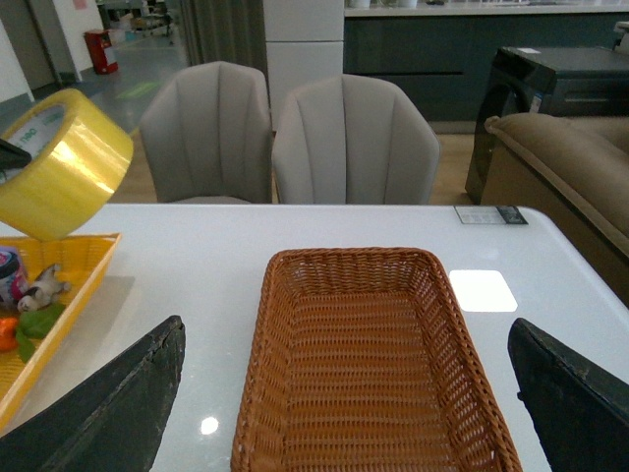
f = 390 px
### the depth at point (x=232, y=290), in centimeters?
about 60.3 cm

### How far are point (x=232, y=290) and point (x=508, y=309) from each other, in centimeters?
about 41.2 cm

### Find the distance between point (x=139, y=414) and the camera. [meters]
about 0.077 m

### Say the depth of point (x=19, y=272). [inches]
about 21.8 in

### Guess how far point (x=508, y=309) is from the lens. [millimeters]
about 568 mm

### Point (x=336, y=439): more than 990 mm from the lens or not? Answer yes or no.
no

